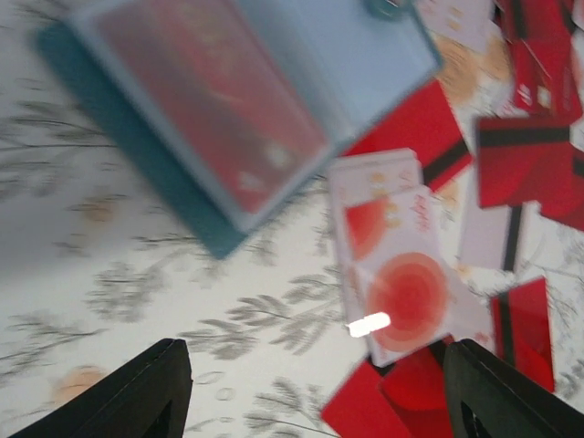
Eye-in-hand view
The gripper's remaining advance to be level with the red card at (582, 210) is 18.2 cm.
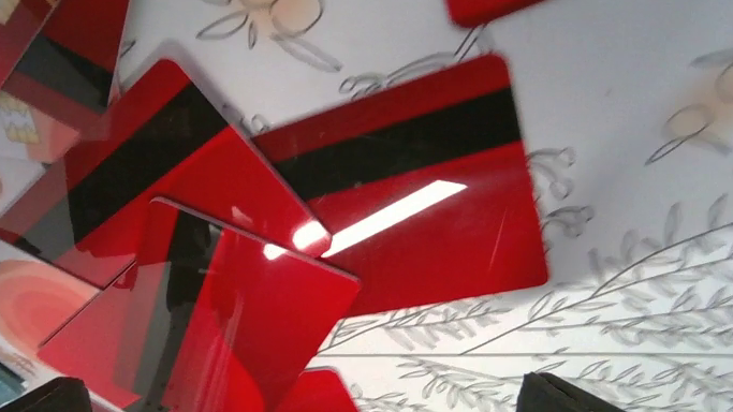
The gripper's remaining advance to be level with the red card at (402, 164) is 1.9 cm.
